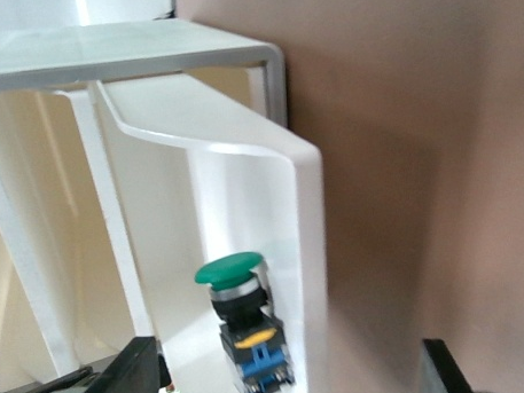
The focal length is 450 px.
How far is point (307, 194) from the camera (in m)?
0.164
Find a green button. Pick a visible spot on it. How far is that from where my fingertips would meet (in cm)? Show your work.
Where the fingertips would meet: at (288, 363), depth ≈ 16.4 cm
Green button: at (225, 273), depth ≈ 24.3 cm
Ahead = object depth - fingertip depth = 24.3 - 16.4 = 7.9 cm
Right of the fingertips ≈ -4.0 cm
Down from the fingertips ≈ -2.0 cm
Distance = √(ahead² + right² + down²) = √(7.9² + (-4.0)² + (-2.0)²) = 9.1 cm
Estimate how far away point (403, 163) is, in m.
0.252
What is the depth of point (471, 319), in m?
0.225
